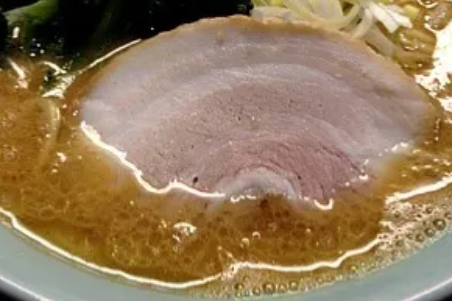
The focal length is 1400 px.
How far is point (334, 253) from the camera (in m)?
0.367
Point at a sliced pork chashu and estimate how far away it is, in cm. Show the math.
Pixel: (256, 108)
Edge pixels: (84, 102), (430, 117)
Size in the image = √((430 - 84)² + (117 - 102)²) = 346 px
Actual size ≈ 9.7 cm
Distance = focal length · actual size / size in the image = 1400 · 9.7 / 346 = 39.2 cm
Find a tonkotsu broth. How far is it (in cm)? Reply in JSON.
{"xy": [231, 236], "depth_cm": 37.2}
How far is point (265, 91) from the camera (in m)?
0.392
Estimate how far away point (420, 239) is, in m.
0.369
